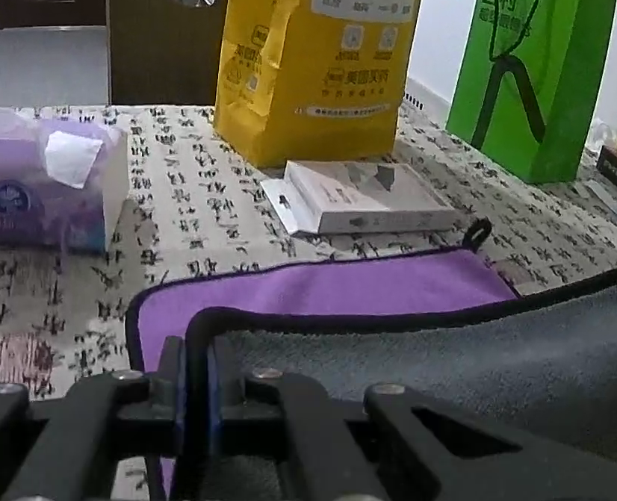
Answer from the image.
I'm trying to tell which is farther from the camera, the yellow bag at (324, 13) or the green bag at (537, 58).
green bag
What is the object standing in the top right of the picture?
A green bag
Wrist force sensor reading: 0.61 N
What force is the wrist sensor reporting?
The wrist sensor is reporting a force of 0.61 N.
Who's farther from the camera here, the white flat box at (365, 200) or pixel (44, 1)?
pixel (44, 1)
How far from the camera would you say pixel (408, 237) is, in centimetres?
47.2
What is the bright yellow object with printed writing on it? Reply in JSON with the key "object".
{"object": "bag"}
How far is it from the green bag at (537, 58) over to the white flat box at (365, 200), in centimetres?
31.0
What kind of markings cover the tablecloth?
It is covered in dark, handwritten-looking characters on a pale background.
